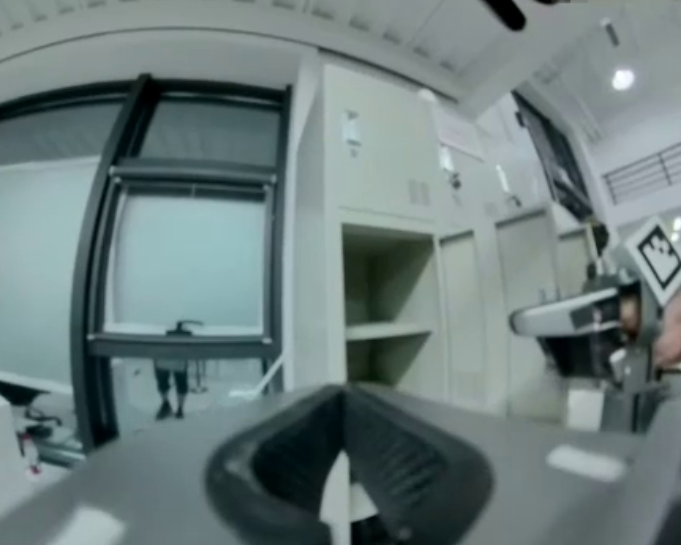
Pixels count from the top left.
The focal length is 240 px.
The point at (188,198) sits 1.053 meters from the camera.
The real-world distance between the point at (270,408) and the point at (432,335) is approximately 0.551 meters.
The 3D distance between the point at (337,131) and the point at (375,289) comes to 0.540 meters.
